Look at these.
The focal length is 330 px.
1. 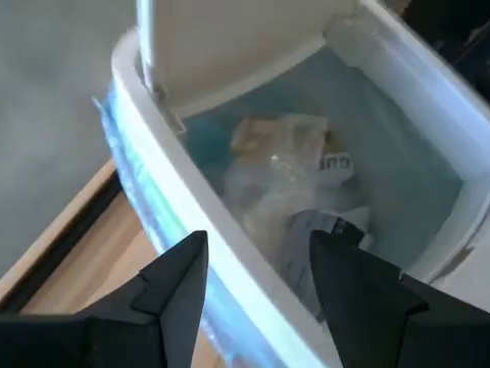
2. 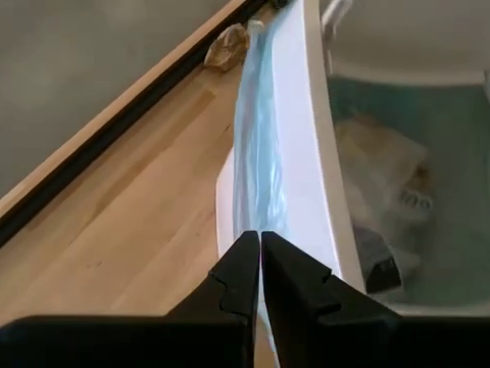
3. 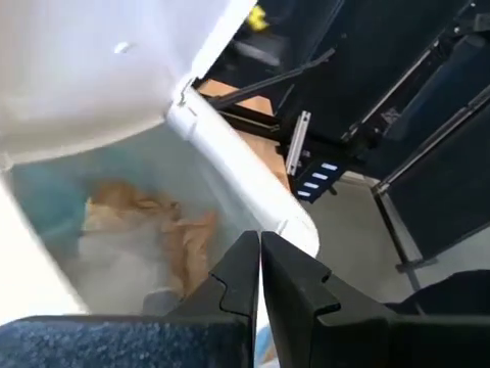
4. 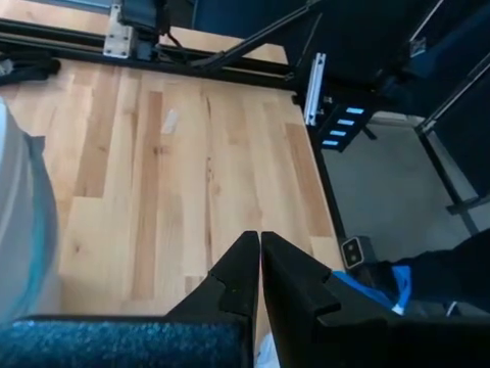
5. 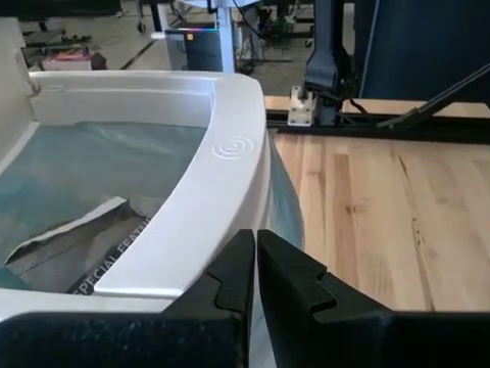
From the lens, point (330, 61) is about 23.7 in away.
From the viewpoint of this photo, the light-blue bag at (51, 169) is 9.4 in away.
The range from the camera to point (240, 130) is 6.2 in.
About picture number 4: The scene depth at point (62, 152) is 21.2 in.
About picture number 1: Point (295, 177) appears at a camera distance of 11.3 in.
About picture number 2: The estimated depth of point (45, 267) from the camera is 14.7 in.
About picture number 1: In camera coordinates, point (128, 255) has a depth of 16.4 in.
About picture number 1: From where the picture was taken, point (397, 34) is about 8.7 in away.
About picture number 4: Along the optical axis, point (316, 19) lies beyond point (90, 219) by 7.2 in.
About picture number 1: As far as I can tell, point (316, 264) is 3.9 in from the camera.
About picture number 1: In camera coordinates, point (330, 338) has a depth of 5.2 in.
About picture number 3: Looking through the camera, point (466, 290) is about 34.6 in away.
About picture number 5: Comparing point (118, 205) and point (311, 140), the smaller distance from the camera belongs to point (118, 205).
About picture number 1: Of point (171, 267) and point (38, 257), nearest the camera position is point (171, 267).
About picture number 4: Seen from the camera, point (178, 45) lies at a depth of 28.6 in.
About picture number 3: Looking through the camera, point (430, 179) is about 85.2 in away.
